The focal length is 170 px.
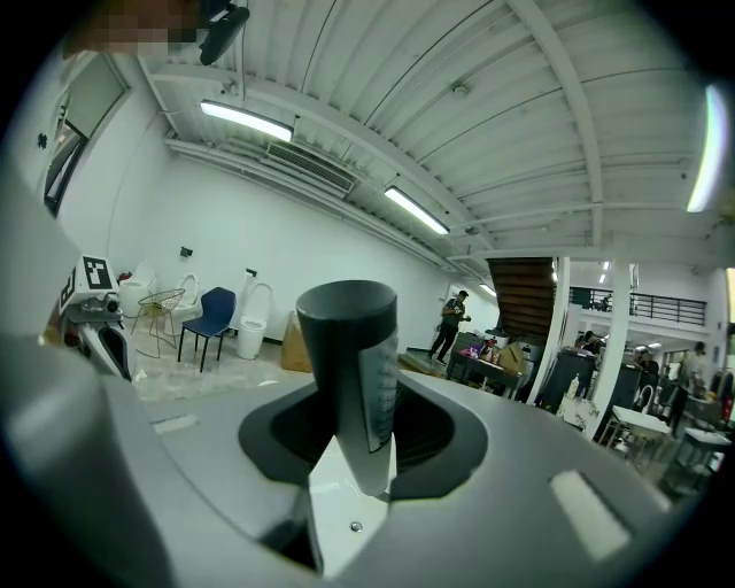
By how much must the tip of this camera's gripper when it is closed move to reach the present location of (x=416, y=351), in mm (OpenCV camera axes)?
(1299, 1627, 4216)

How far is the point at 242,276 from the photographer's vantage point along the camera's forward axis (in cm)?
249.2

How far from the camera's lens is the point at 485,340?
8.790ft

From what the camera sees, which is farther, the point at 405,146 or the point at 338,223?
the point at 338,223

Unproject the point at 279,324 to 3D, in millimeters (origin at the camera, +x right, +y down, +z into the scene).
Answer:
(-1522, 633, 2810)

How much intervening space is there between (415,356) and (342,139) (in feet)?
14.376

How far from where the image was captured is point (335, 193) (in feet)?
8.268

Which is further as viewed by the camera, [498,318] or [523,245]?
[498,318]

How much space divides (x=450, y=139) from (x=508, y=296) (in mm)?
3661

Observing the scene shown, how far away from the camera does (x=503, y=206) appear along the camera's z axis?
186.7 centimetres

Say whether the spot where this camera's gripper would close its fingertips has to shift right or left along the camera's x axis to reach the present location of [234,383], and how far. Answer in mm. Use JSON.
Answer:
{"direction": "left", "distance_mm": 1377}

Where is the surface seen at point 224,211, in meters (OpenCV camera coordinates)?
(-2.336, -1.251, 2.244)

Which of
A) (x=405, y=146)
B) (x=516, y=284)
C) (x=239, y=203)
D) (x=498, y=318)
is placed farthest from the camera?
(x=498, y=318)

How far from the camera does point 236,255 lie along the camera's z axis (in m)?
2.412

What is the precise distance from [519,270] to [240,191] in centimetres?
535.5

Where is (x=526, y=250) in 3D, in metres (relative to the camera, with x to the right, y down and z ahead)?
(2.600, -0.607, 2.217)

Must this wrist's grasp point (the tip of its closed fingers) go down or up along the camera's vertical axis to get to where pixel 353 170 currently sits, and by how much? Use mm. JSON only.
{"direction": "up", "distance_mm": 1653}

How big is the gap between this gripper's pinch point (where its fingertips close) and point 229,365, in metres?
2.422

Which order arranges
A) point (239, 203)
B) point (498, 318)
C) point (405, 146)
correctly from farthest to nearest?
point (498, 318) > point (239, 203) > point (405, 146)

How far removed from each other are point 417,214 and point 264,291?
254.6cm

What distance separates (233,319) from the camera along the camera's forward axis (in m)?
2.449

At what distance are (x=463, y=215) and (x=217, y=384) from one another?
3611 mm

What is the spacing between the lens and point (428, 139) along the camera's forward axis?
140.7 cm

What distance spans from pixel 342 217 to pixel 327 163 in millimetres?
1093

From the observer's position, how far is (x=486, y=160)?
135.5 cm

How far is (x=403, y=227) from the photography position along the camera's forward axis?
3604 mm

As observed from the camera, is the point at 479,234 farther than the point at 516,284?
No
